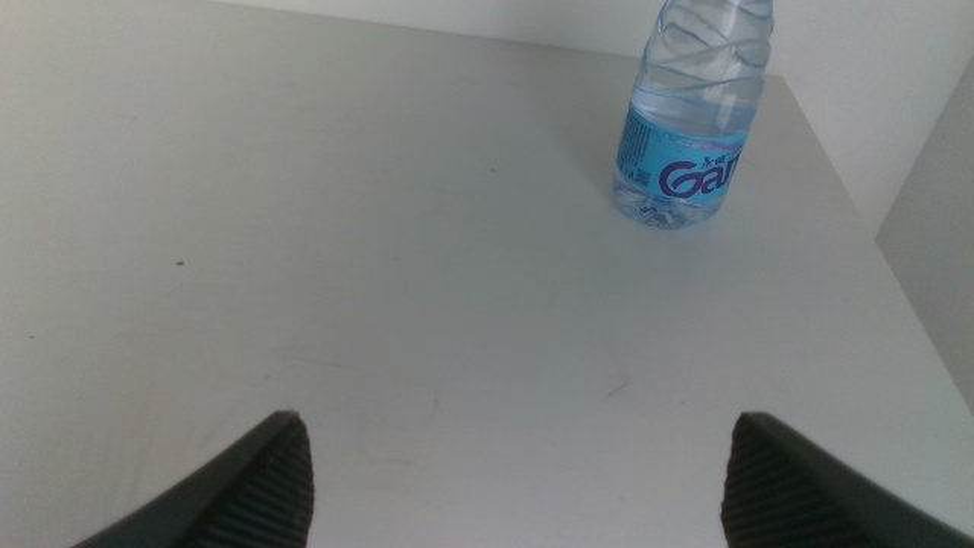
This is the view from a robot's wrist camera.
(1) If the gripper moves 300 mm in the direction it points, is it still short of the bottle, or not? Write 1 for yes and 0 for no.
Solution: 0
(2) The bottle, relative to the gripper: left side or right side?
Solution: Right
